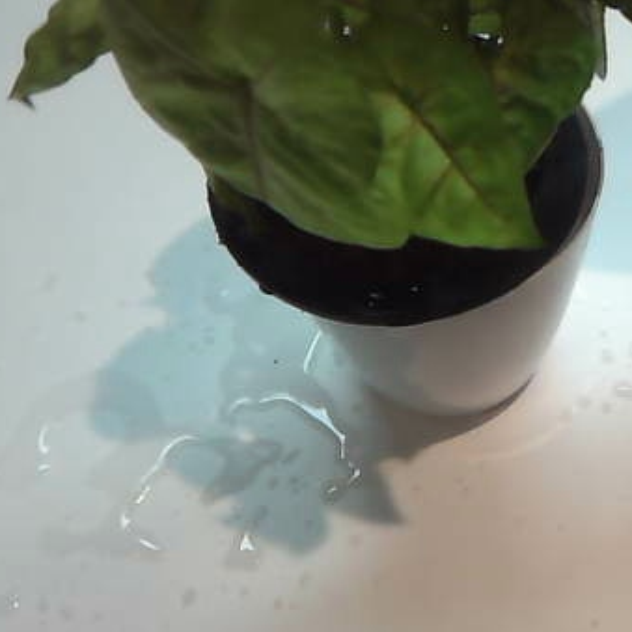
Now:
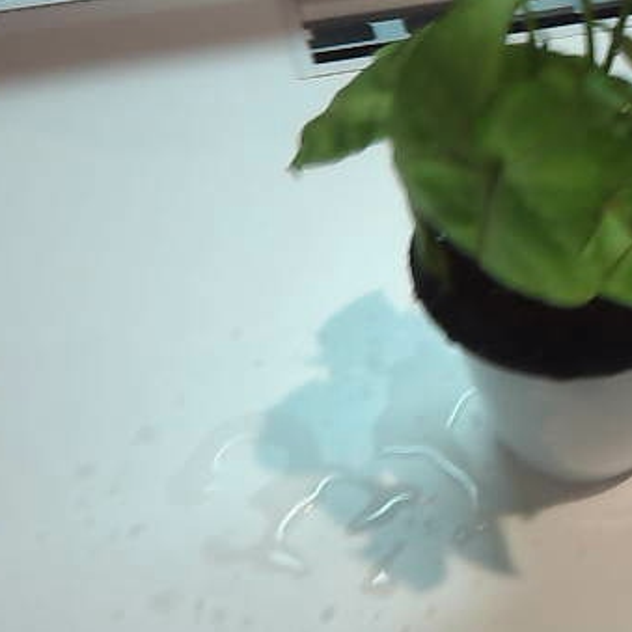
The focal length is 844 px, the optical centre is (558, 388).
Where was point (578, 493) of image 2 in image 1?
[459, 426]
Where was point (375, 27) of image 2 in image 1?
out of view
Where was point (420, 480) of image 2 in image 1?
[280, 432]
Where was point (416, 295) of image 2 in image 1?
[220, 238]
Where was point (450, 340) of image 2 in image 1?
[271, 285]
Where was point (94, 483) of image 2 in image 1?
out of view
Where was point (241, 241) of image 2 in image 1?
[42, 173]
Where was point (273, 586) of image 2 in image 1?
[124, 571]
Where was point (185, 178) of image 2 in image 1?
out of view
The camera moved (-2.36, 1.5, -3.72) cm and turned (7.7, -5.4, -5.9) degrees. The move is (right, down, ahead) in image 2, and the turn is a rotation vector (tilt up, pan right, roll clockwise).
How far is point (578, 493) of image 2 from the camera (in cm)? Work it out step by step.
Match in image 1: (459, 426)
Lens distortion: small
With the camera's turn undone = (459, 426) rotated by (-7.7, 5.4, 5.9) degrees = (529, 534)
Shift in x = 529 - 578 = -49 px
Pixels from centre = 529 - 558 = -29 px
Depth = (focal length × move right - pixels from centre × move ahead) / shift = (844 × (-2.36) - (-29) × (-3.72)) / (-49) = (-1991.84 - 107.88) / (-49) = -2099.72 / (-49) = 42.9 cm
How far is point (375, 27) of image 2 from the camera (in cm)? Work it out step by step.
Match in image 1: out of view, so can't triangulate
Estimated depth ≈ 67.6 cm
